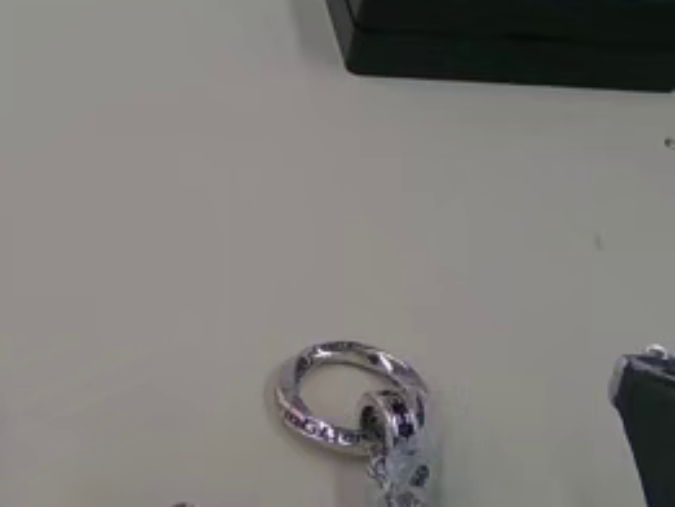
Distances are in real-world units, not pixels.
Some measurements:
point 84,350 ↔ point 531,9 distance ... 11 cm
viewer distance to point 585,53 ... 21 cm
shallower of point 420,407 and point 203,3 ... point 420,407
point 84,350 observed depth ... 14 cm
